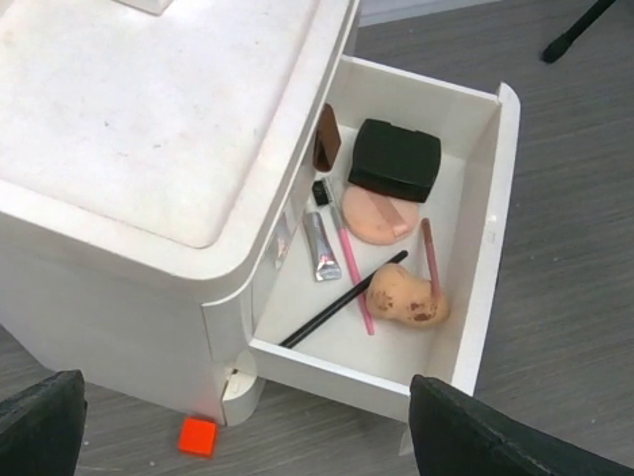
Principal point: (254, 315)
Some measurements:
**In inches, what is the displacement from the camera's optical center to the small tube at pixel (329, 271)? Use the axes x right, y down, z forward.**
[2.1, -1.2, 16.8]

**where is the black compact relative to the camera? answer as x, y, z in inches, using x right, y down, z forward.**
[4.2, -4.6, 17.3]

